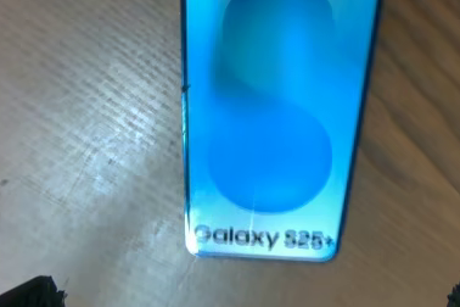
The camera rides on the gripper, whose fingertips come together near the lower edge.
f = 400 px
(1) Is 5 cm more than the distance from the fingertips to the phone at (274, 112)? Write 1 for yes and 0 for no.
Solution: 0
